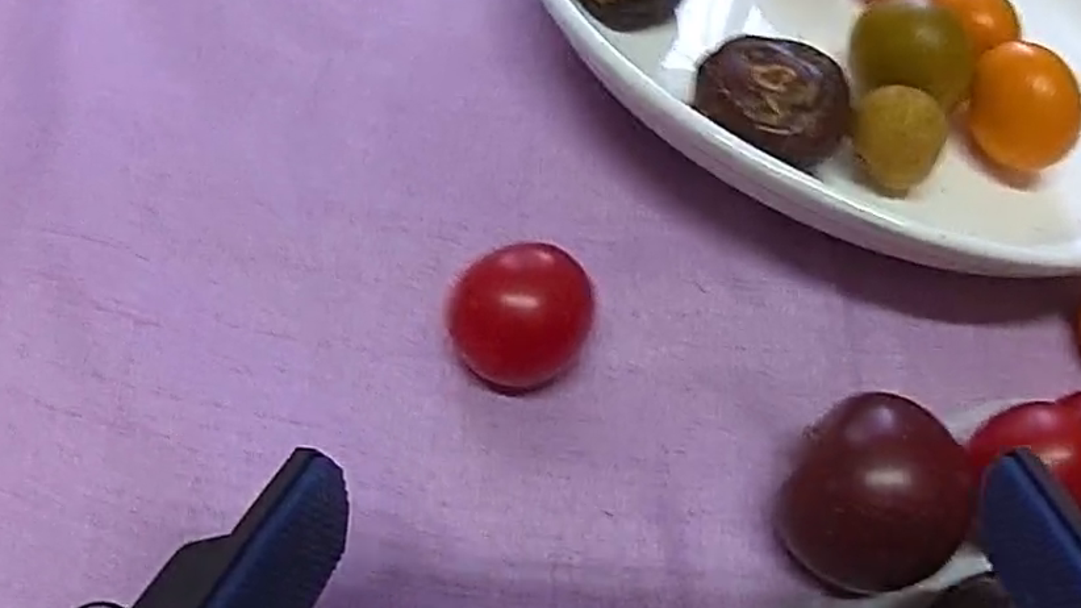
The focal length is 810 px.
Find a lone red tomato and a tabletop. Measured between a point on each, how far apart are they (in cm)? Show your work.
Lone red tomato: pixel (524, 316), depth ≈ 15.4 cm
Tabletop: pixel (19, 163), depth ≈ 16.1 cm
Offset in the image plane ≈ 14.4 cm
Depth offset = 16.1 - 15.4 = 0.7 cm
Total distance = sqrt(offset in the image plane^2 + depth offset^2) = sqrt(14.4^2 + 0.7^2) = 14.4 cm
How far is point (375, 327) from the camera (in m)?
0.17
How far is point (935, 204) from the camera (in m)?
0.22
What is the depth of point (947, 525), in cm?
13.7
